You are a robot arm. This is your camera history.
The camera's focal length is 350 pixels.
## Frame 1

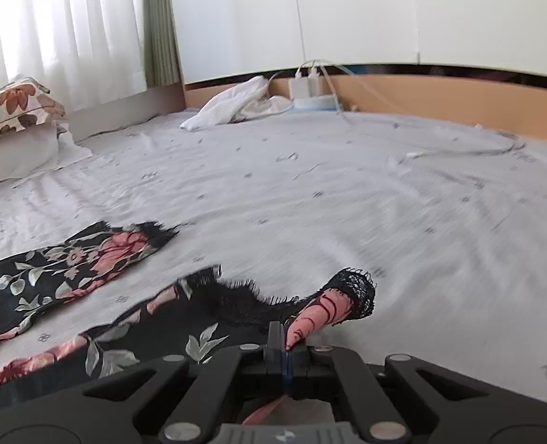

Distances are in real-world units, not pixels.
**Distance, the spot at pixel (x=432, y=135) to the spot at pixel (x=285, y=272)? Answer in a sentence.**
The direct distance between the spot at pixel (x=432, y=135) and the spot at pixel (x=285, y=272) works out to 51.0 centimetres.

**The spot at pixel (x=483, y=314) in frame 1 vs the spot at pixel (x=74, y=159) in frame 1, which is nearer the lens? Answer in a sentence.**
Of the spot at pixel (x=483, y=314) in frame 1 and the spot at pixel (x=74, y=159) in frame 1, the camera is closer to the spot at pixel (x=483, y=314) in frame 1.

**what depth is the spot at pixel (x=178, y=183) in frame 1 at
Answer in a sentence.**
The spot at pixel (x=178, y=183) in frame 1 is at a depth of 55.1 centimetres.

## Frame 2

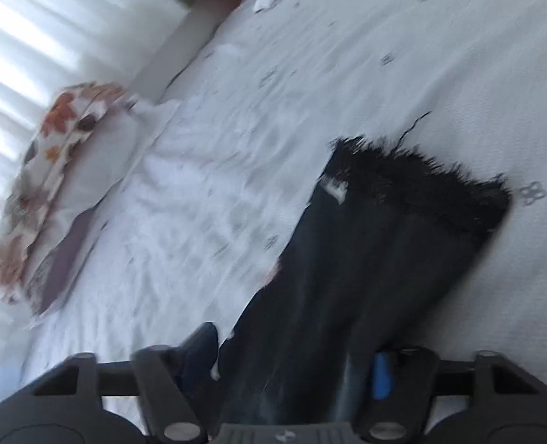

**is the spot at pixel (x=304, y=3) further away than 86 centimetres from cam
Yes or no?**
no

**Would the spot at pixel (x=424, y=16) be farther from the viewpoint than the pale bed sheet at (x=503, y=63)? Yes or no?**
yes

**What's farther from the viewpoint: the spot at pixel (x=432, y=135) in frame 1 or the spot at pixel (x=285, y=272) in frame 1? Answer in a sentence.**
Of the pair the spot at pixel (x=432, y=135) in frame 1 and the spot at pixel (x=285, y=272) in frame 1, the one farther out is the spot at pixel (x=432, y=135) in frame 1.

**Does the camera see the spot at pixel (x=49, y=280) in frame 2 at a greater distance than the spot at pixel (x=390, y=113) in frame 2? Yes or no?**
yes

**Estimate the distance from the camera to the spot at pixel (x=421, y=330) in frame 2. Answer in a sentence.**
The distance between the camera and the spot at pixel (x=421, y=330) in frame 2 comes out to 11.4 centimetres.

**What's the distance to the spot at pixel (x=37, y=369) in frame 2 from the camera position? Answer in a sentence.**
The estimated depth of the spot at pixel (x=37, y=369) in frame 2 from the camera is 90.3 centimetres.

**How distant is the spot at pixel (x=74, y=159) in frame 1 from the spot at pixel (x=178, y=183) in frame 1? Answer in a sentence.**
The vector from the spot at pixel (x=178, y=183) in frame 1 to the spot at pixel (x=74, y=159) in frame 1 has a length of 68.1 centimetres.

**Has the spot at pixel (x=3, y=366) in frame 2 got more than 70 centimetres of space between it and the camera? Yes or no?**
yes

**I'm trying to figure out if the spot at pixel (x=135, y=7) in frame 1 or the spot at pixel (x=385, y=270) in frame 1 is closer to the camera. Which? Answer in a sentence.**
Comparing how far the spot at pixel (x=135, y=7) in frame 1 and the spot at pixel (x=385, y=270) in frame 1 are from the camera, the nearer is the spot at pixel (x=385, y=270) in frame 1.

